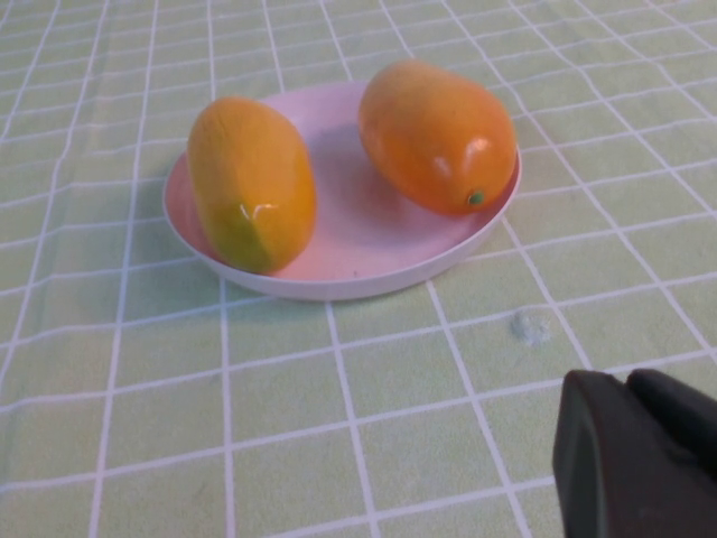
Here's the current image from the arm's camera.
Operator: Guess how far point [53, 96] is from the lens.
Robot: Approximately 20.9 inches.
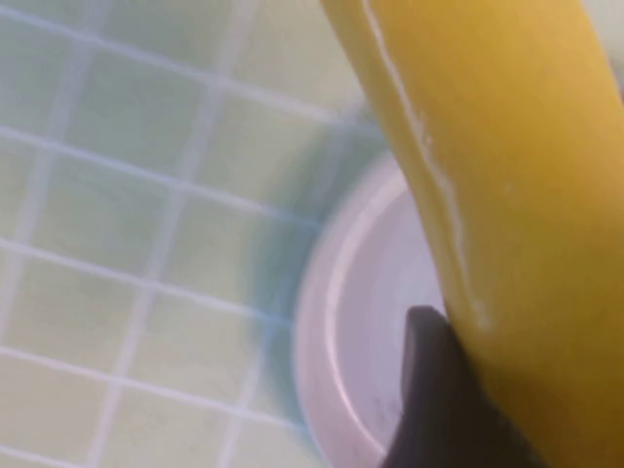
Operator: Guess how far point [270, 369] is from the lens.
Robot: Approximately 9.2 inches.
